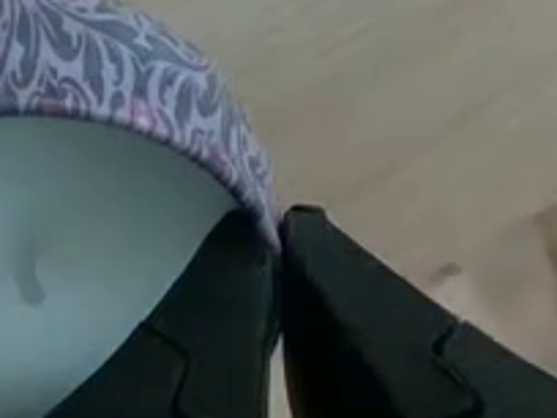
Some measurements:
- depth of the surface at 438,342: 7.5 cm
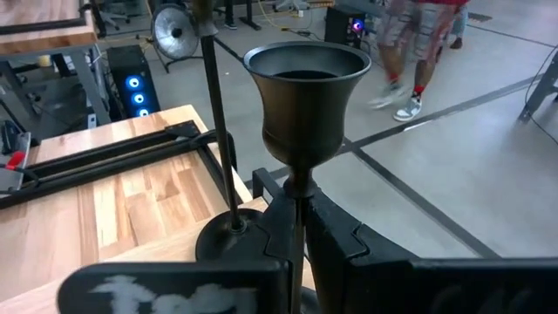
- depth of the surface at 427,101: 248.9 cm
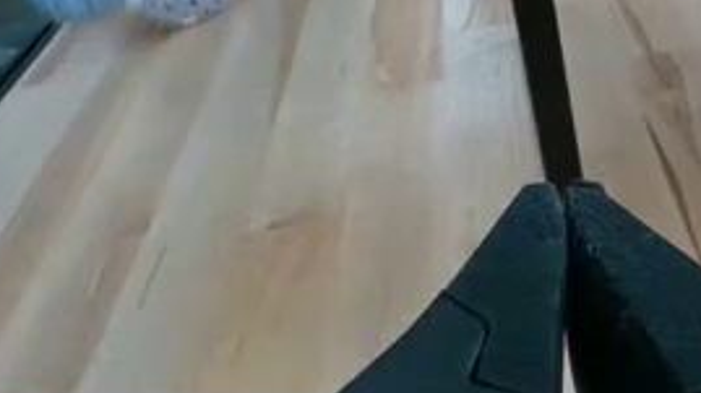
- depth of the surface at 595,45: 41.0 cm
